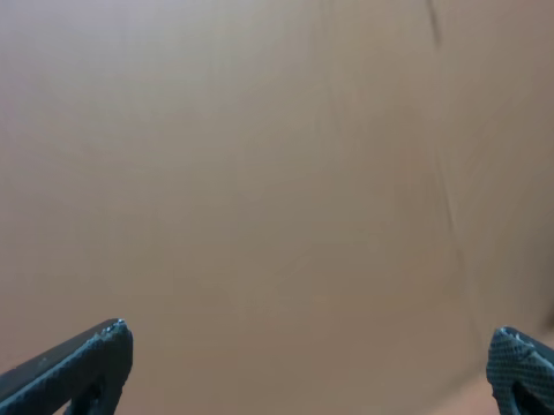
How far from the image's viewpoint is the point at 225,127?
46.1cm

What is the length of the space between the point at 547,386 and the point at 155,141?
1.436 feet

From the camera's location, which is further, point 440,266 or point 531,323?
point 531,323

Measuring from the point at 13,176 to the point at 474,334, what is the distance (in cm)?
68.7

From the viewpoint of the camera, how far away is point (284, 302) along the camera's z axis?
51.2cm

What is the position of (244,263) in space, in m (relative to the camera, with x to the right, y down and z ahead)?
(-0.041, 0.072, 0.490)

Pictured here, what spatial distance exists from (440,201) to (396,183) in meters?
0.083

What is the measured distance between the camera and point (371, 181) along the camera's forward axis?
1.692 feet

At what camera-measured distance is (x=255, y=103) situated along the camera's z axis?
46.5 cm

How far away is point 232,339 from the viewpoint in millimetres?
503

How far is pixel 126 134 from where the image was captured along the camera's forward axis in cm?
43.8

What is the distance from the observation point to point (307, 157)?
1.604ft

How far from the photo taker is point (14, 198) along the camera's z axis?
422 millimetres

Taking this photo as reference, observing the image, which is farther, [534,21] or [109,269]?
[534,21]

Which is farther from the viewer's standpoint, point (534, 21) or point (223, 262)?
point (534, 21)

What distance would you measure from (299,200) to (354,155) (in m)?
0.098

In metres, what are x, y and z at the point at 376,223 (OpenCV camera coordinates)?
(0.144, 0.022, 0.527)

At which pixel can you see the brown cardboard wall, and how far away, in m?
[287,173], 0.486 m
